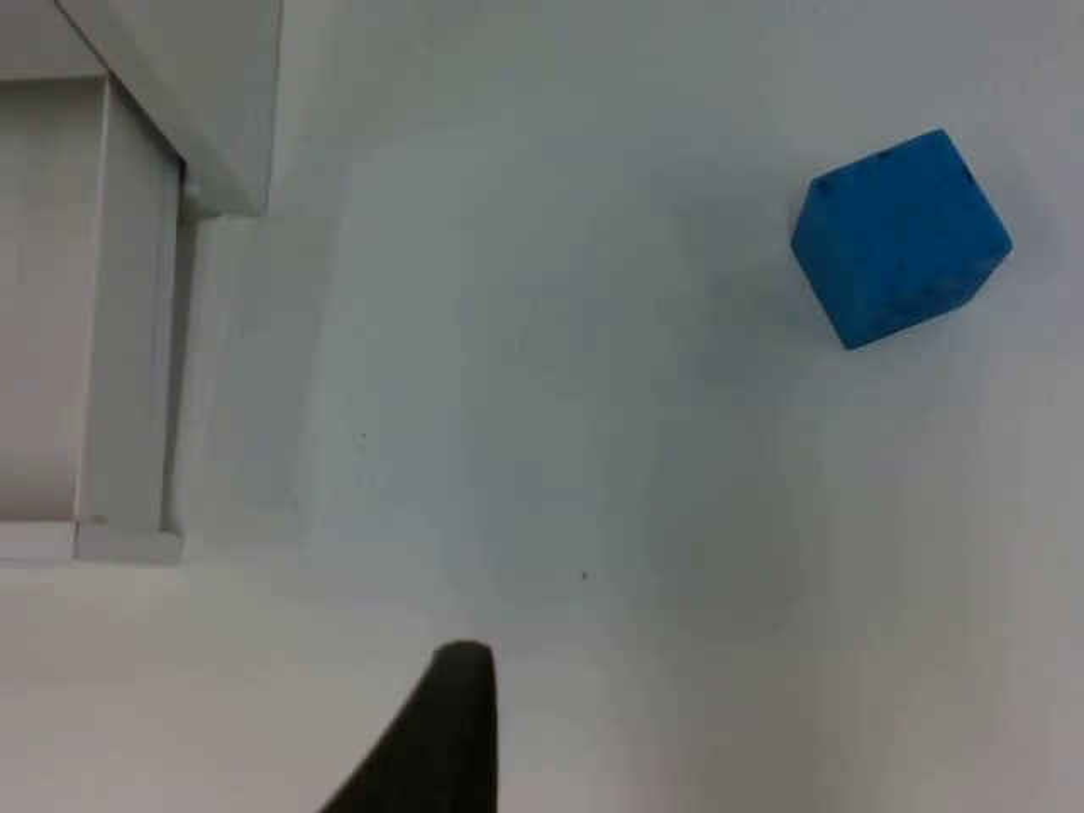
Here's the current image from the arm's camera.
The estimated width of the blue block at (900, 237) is 6.8 centimeters.
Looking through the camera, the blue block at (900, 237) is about 34.6 centimeters away.
